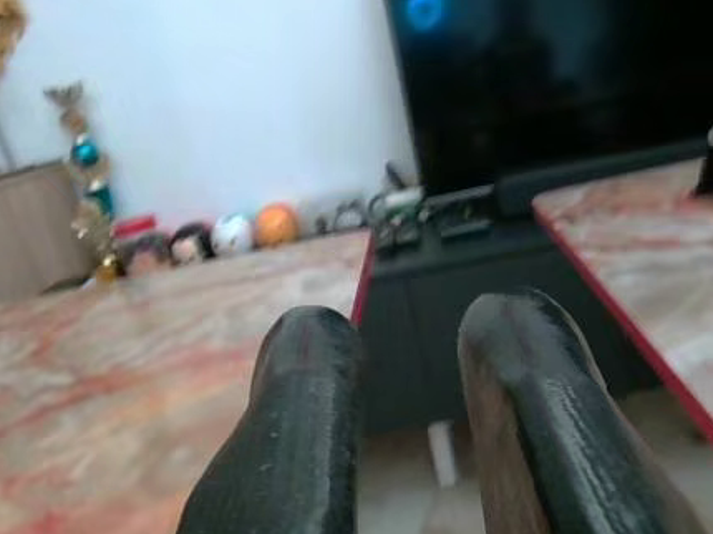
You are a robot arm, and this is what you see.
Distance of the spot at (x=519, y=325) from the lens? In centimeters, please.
9.0 cm.
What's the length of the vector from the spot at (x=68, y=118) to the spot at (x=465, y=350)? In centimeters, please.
173.1 cm.
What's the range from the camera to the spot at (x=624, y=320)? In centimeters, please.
49.3 cm.
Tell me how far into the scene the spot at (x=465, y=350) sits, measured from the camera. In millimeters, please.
101 mm.
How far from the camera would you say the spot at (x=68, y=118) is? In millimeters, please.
1641 mm.
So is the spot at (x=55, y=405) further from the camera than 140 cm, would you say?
Nope.
